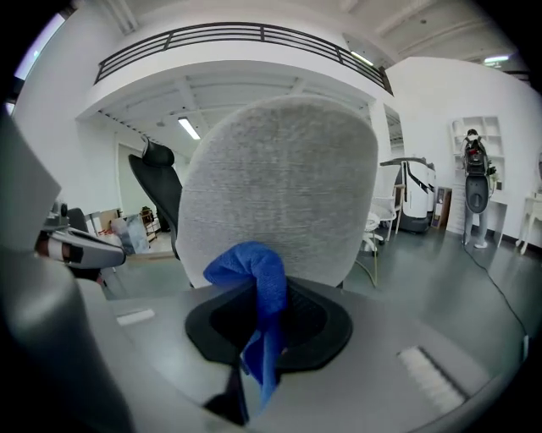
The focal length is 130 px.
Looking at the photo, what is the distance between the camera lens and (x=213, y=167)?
10.1 cm

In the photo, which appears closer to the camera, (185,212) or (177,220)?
(185,212)

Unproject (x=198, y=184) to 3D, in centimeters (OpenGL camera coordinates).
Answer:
(-7.1, 2.8, -10.9)

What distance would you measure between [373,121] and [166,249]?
474.9cm

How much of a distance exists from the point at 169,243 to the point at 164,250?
0.569 meters

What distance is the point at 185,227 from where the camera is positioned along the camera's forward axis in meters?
0.138

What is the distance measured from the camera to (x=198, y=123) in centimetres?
258.4

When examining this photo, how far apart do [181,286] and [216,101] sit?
10.094ft

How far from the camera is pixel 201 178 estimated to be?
10.6 cm

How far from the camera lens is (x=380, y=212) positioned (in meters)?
0.977

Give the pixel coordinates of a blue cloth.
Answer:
(254, 272)

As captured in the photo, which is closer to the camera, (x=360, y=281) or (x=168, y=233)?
(x=360, y=281)

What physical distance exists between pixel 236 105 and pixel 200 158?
124.71 inches

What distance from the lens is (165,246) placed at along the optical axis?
219.3 cm

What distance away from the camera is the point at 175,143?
11.074ft

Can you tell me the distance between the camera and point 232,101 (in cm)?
203.9

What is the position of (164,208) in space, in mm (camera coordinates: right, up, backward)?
(-527, 28, -510)

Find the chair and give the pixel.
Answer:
(284, 182)

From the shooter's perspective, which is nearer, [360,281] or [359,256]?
[360,281]
